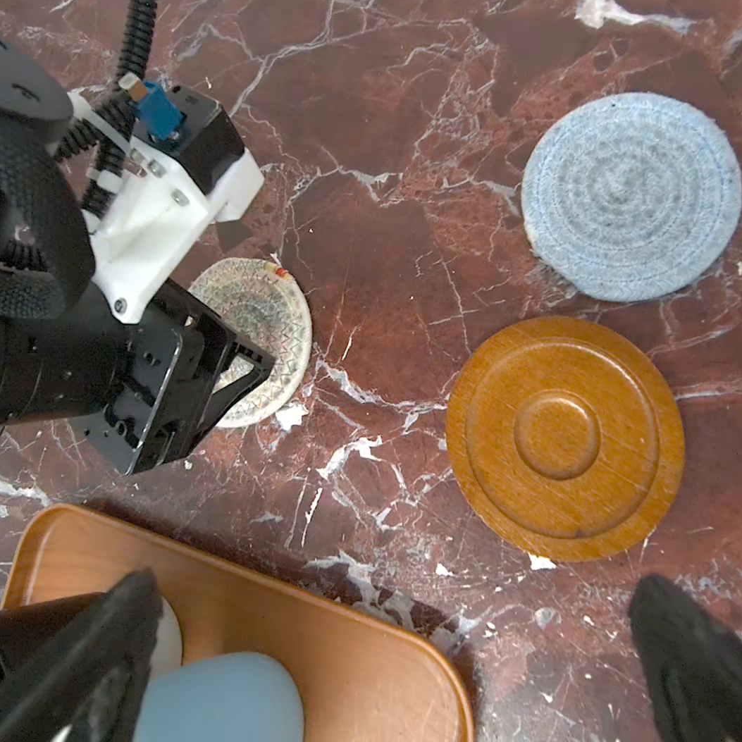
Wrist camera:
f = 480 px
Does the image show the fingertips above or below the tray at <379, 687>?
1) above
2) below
1) above
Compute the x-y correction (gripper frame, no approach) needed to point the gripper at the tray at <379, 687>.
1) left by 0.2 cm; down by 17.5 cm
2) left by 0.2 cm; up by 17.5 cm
1) left by 0.2 cm; down by 17.5 cm
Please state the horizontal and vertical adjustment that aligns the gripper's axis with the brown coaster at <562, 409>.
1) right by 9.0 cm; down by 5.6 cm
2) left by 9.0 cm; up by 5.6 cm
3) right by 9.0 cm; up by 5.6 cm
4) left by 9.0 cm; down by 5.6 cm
1) right by 9.0 cm; down by 5.6 cm
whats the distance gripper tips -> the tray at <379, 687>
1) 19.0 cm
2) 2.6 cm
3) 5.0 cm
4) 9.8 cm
1) 19.0 cm
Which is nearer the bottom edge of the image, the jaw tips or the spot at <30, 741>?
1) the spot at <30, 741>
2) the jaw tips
1) the spot at <30, 741>
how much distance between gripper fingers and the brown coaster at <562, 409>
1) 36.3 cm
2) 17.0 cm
2) 17.0 cm
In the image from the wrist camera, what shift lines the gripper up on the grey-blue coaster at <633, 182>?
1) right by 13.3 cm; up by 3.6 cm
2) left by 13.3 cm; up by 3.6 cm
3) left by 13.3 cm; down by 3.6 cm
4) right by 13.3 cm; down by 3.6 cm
1) right by 13.3 cm; up by 3.6 cm
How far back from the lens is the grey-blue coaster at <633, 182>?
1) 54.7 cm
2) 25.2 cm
2) 25.2 cm
